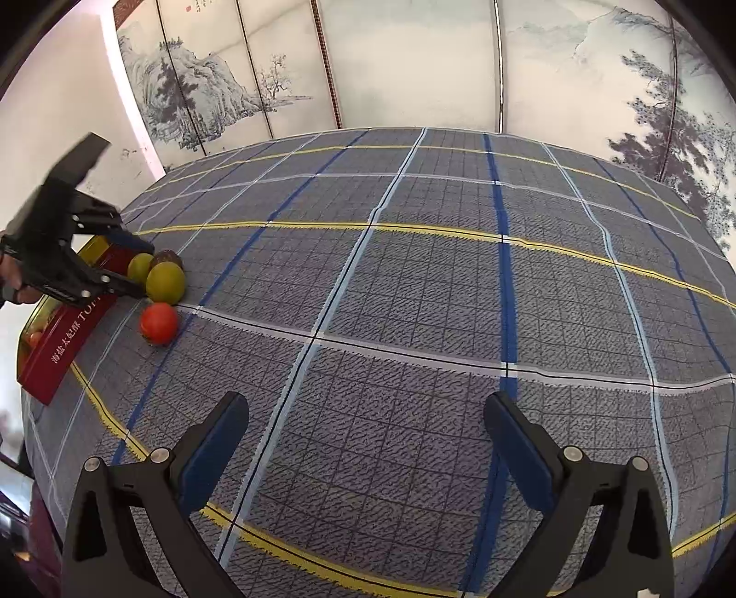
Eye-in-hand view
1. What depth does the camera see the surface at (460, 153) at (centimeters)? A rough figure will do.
I'd say 31 cm.
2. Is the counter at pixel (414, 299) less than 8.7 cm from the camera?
nope
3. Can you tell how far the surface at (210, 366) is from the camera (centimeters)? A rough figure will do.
About 15 cm.
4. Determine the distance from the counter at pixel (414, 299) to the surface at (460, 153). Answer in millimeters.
269 mm or so.
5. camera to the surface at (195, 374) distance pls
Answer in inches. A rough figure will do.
6 in.
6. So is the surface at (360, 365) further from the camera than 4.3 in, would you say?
yep
